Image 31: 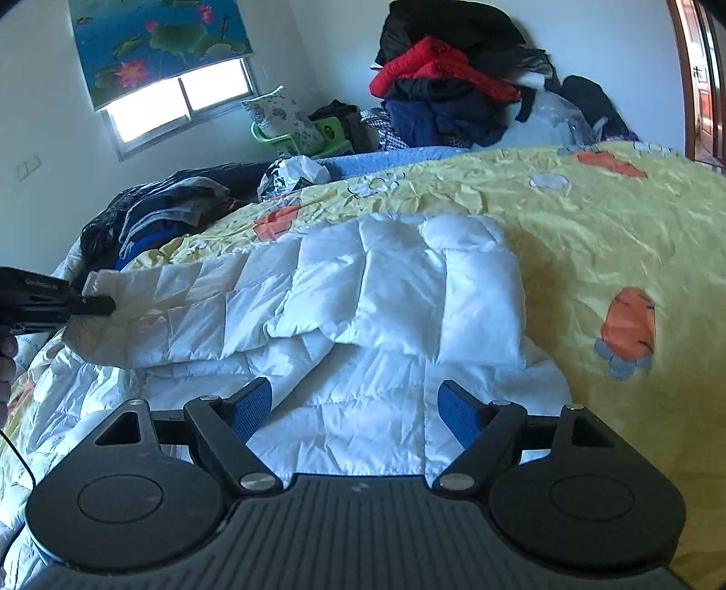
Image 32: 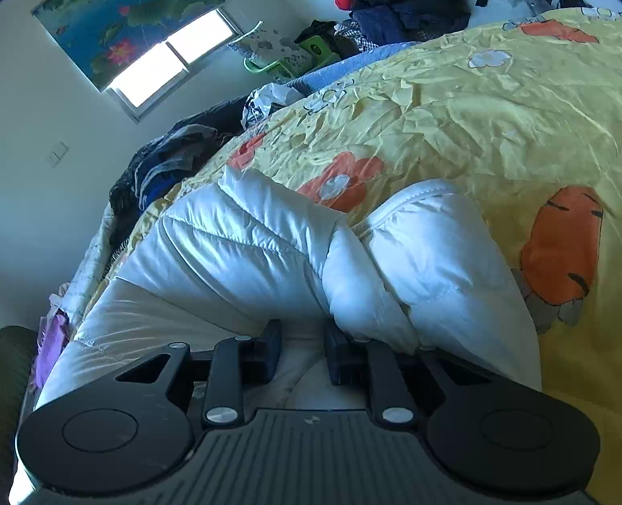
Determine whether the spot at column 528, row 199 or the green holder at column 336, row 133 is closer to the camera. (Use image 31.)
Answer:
The spot at column 528, row 199
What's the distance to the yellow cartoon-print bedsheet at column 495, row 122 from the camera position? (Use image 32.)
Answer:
7.6 inches
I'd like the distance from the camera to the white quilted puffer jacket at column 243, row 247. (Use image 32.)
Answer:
5.4 inches
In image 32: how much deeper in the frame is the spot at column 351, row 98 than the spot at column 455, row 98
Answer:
6.1 inches
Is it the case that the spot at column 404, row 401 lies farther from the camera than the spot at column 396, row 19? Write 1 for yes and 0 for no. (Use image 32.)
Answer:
0
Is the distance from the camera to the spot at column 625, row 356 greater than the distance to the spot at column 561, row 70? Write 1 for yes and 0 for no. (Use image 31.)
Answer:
0
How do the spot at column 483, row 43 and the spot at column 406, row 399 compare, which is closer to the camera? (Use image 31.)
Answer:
The spot at column 406, row 399
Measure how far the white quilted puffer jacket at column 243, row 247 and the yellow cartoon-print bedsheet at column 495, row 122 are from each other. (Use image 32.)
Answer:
8.6 inches
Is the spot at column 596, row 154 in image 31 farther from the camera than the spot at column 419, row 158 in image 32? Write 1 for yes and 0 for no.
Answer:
1
